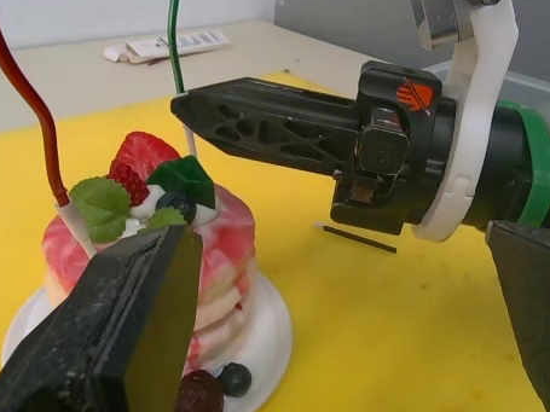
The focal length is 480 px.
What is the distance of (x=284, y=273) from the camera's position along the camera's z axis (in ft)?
0.919

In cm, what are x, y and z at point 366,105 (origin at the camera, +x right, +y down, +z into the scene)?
(3.2, -3.4, 16.5)

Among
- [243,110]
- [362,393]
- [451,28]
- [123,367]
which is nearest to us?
[123,367]

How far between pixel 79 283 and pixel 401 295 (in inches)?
8.93

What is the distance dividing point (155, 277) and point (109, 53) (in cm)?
65.8

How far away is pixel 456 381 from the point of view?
0.734ft

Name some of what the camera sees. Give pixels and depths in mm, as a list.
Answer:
- soft cake (225, 262): 188 mm

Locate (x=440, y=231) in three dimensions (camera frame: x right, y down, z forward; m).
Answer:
(0.060, 0.010, 0.170)

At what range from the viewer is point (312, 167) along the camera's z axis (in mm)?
183

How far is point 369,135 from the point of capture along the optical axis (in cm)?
15.5

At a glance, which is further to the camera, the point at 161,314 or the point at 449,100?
the point at 449,100

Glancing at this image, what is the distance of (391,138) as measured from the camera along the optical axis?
0.154 meters

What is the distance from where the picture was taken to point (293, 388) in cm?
21.8

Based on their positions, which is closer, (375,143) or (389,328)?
(375,143)

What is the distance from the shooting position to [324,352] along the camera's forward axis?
235mm

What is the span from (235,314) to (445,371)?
0.354 ft

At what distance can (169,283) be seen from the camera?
0.248ft

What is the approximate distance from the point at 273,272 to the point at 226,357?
0.265 feet
